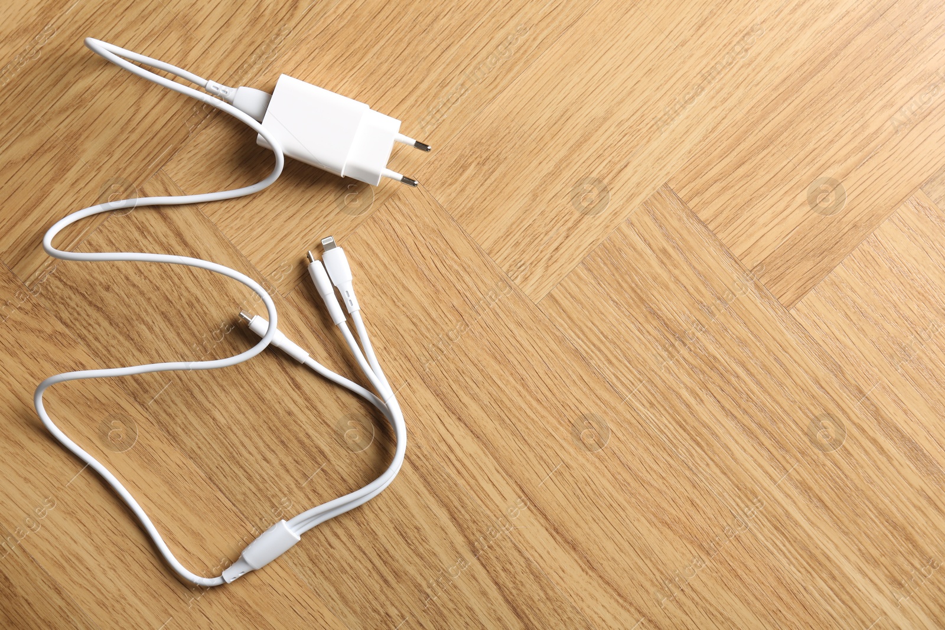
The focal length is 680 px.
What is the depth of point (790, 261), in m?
0.386
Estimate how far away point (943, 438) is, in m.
0.387
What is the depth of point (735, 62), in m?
0.382
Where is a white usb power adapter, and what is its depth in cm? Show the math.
Location: (326, 129)
Opposite edges: (224, 95), (415, 180)
Span in the image = √((415 - 224)² + (180 - 95)²) = 209 px
Physical span ≈ 11.0 cm
Distance from the camera = focal length · physical span / span in the image = 680 · 11.0 / 209 = 35.8 cm
